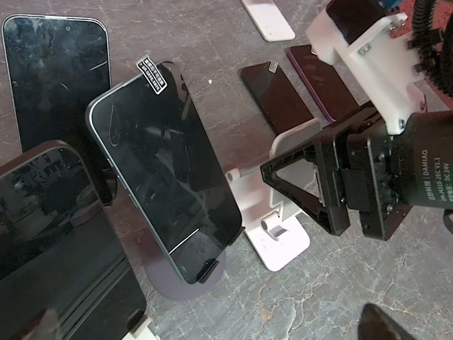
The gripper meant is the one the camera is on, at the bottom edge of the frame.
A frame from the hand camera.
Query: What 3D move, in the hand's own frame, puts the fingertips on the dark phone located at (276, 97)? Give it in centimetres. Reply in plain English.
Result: The fingertips will meet the dark phone located at (276, 97) after a gripper-frame move of 10.5 centimetres right, 4.7 centimetres down and 36.9 centimetres forward.
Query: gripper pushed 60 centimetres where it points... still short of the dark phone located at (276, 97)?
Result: no
